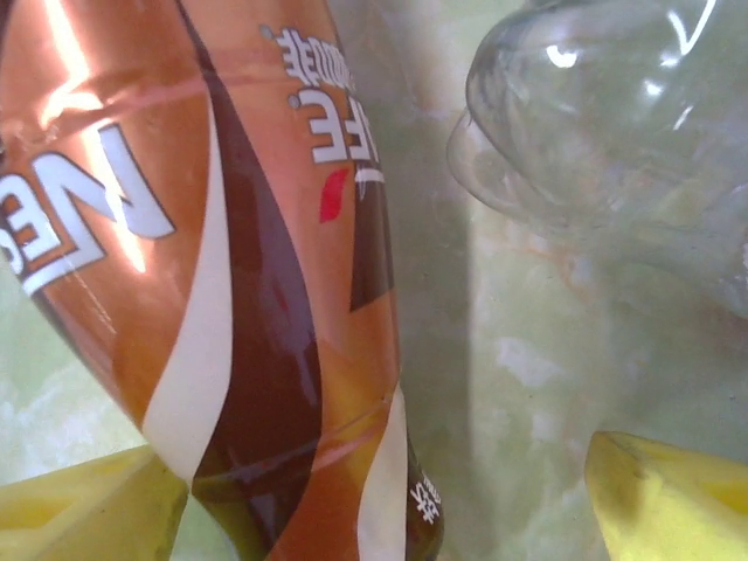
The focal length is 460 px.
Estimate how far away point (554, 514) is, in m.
0.10
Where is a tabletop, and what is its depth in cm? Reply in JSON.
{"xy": [514, 387], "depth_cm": 9.9}
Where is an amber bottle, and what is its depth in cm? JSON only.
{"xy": [235, 293], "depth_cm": 5.4}
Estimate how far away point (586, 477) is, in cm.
9.3
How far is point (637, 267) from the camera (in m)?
0.10
